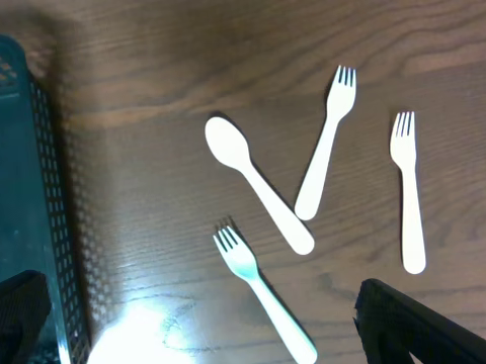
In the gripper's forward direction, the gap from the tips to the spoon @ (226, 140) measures 9.1in.
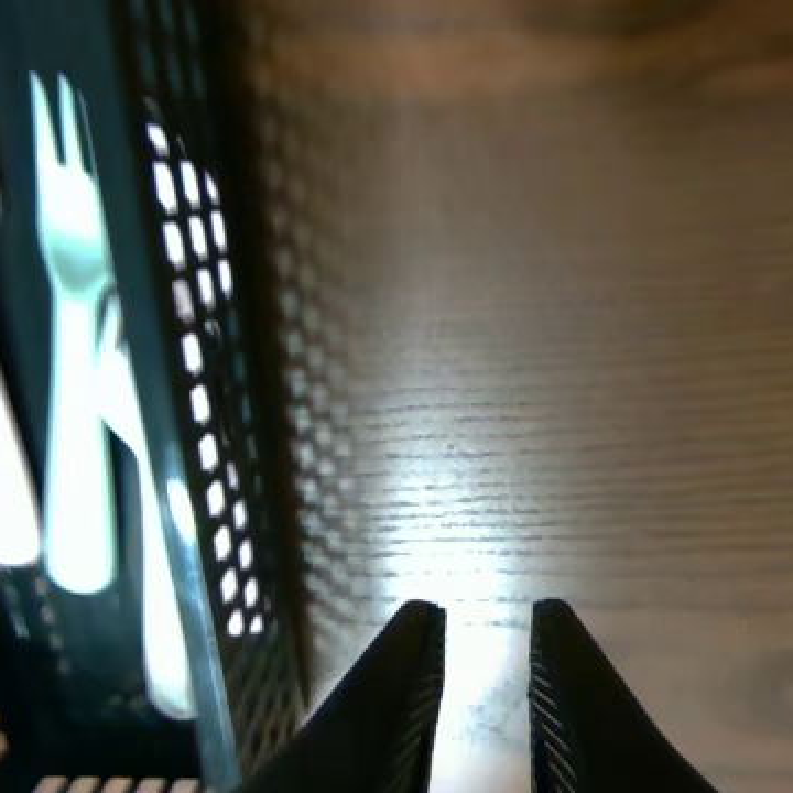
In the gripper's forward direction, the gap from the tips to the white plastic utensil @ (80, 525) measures 4.8in.
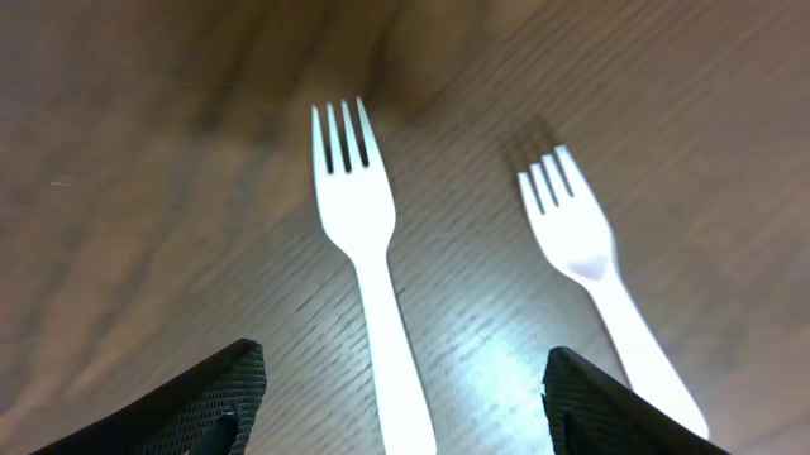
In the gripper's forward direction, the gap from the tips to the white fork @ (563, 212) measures 2.7in.
